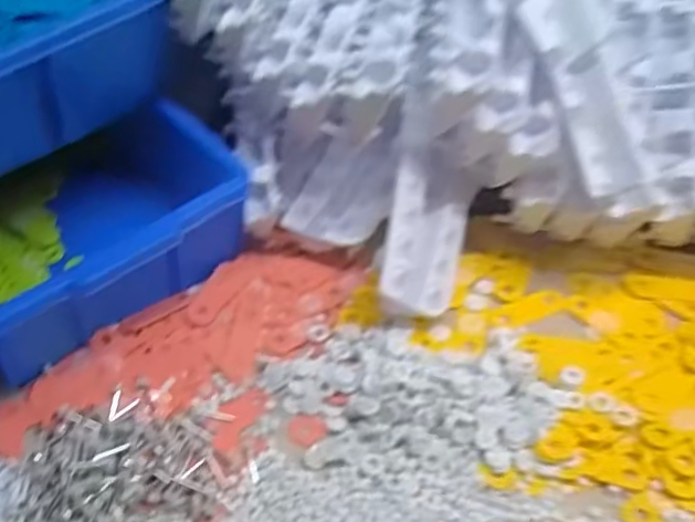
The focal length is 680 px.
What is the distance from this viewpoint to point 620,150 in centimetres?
55.3

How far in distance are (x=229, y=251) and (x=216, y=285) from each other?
3.2 cm

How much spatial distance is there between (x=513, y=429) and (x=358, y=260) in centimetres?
19.1

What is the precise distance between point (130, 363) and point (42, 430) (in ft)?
0.286

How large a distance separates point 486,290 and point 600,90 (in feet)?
0.523

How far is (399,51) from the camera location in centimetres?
51.7

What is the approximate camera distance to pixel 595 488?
49.5 cm

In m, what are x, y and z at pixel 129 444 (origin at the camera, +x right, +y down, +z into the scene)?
(-0.151, 0.127, 0.442)

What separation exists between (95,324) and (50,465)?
0.410 ft

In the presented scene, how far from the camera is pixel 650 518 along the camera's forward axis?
48.3 centimetres

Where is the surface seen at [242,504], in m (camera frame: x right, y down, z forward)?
(-0.071, 0.168, 0.445)

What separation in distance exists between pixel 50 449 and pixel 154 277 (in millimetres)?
160

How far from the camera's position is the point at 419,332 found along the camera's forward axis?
564 mm

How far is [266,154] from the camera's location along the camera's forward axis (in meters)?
0.581

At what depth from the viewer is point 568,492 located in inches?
19.28

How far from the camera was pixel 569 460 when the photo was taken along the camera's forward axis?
19.53 inches

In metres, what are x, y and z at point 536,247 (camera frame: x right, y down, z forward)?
(0.154, -0.005, 0.648)

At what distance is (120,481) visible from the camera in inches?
16.64
